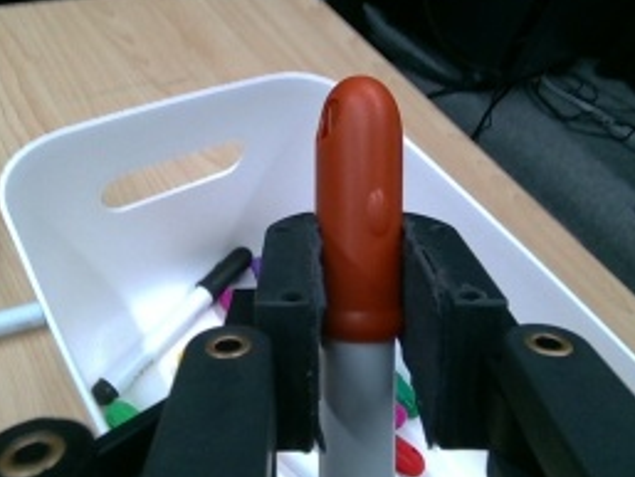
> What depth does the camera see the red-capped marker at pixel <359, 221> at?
Approximately 97mm.
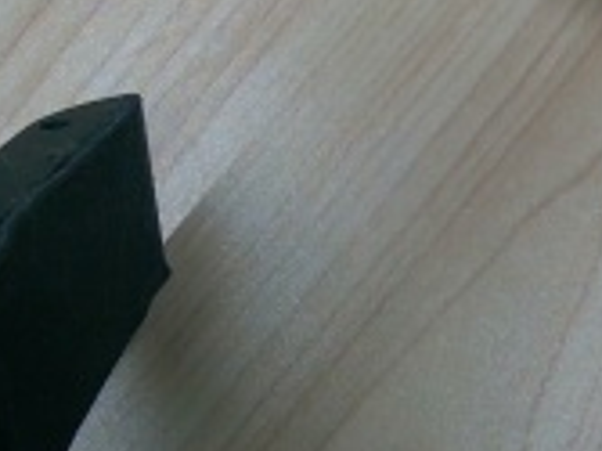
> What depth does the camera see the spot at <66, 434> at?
Approximately 71mm.
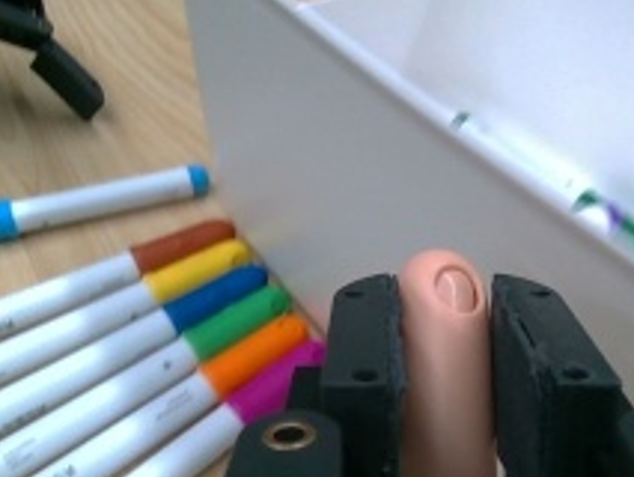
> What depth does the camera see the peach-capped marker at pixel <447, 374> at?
Approximately 91mm.
